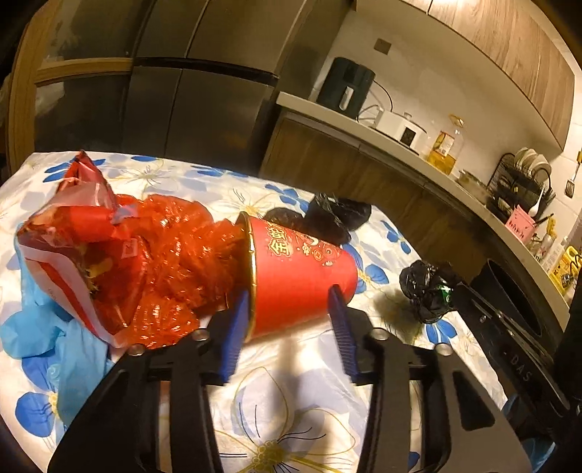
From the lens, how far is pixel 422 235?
2.724 feet

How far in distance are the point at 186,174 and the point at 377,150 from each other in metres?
0.68

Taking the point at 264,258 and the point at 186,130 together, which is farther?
the point at 186,130

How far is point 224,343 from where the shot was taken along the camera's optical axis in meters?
0.07

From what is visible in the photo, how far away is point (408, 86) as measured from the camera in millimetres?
945

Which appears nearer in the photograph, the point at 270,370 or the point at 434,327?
the point at 270,370

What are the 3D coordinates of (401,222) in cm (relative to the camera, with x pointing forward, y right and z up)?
(83.0, 45.2, 6.2)

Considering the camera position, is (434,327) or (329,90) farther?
(329,90)

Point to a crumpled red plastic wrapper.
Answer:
(120, 254)

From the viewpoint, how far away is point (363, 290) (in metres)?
0.22

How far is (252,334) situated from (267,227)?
0.204ft

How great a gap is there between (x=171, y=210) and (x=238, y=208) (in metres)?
0.13

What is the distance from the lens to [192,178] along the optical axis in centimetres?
27.7

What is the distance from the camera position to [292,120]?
0.74 meters

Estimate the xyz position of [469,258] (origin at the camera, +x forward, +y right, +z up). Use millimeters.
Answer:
(737, 779, -89)

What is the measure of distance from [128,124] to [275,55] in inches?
28.98

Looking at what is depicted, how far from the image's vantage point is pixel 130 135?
0.76 meters

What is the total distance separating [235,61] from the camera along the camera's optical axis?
0.54 meters
